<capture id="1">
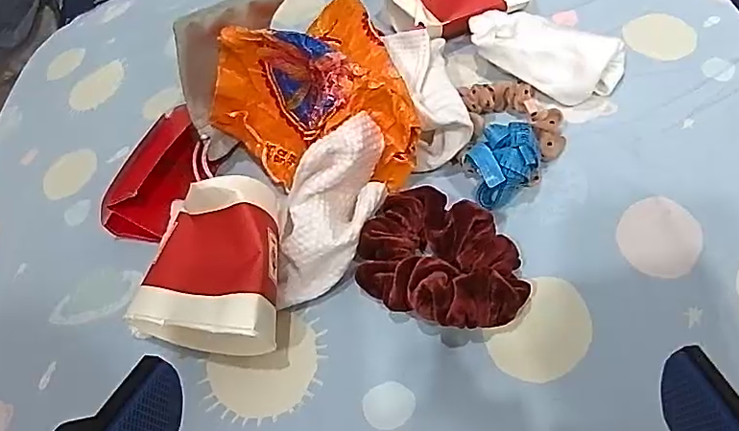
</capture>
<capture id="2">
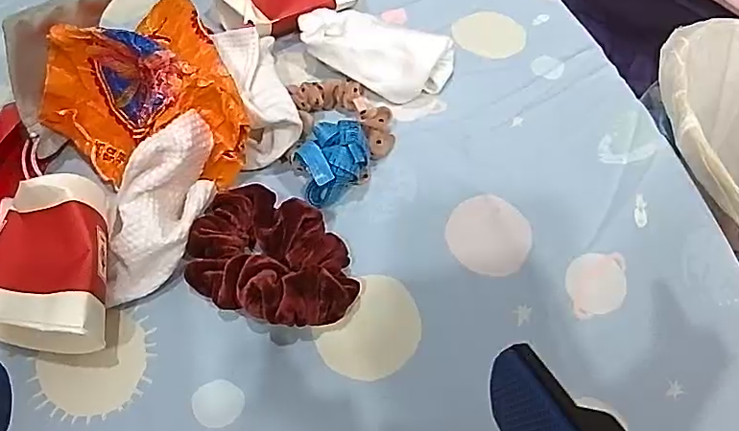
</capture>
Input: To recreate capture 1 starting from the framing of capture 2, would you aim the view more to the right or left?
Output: left
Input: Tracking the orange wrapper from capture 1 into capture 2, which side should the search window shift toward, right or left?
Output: left
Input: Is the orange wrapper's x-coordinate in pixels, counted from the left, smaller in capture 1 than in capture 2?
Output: no
